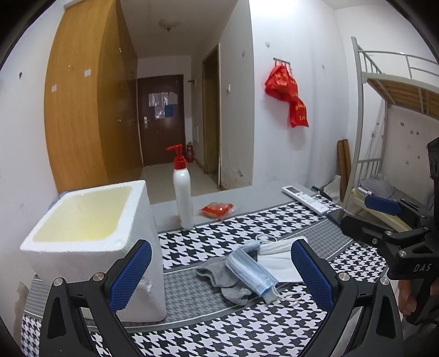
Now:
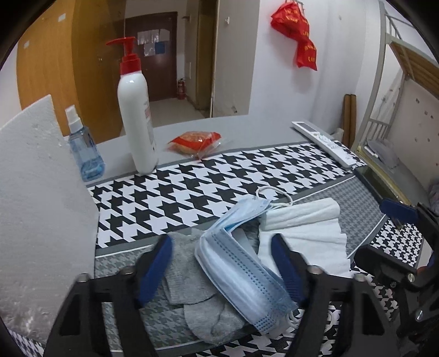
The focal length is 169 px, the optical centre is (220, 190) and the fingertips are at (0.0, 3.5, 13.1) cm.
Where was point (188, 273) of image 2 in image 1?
[222, 273]
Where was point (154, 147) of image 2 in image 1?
[193, 213]
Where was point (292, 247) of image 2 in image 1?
[275, 262]
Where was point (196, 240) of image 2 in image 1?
[226, 259]
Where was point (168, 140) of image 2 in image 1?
[199, 208]
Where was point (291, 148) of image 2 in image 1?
[280, 208]
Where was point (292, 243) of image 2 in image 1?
[275, 260]
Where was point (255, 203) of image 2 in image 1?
[254, 242]
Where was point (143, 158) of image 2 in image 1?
[188, 220]
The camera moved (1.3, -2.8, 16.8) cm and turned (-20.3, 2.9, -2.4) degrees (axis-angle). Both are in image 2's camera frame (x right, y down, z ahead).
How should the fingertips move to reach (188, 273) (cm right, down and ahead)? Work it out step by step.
In image 1: (222, 273)
Lens distortion: too large to triangulate
Depth by eye ≈ 12.7 cm
Right of the camera ≈ -2.6 cm
Down from the camera ≈ 6.8 cm
Offset = (right, down, depth) - fingertips = (-2.6, 6.8, 12.7) - (0.0, 3.5, 13.1) = (-2.6, 3.3, -0.4) cm
Would the fingertips close on that exact spot? no
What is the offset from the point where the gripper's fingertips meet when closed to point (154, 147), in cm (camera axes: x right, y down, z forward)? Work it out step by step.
In image 1: (193, 213)
Lens distortion: too large to triangulate
Depth by eye ≈ 23.3 cm
Right of the camera ≈ -9.9 cm
Down from the camera ≈ -6.5 cm
Offset = (right, down, depth) - fingertips = (-9.9, -6.5, 23.3) - (0.0, 3.5, 13.1) = (-9.9, -10.0, 10.2) cm
Would the fingertips close on that exact spot? no
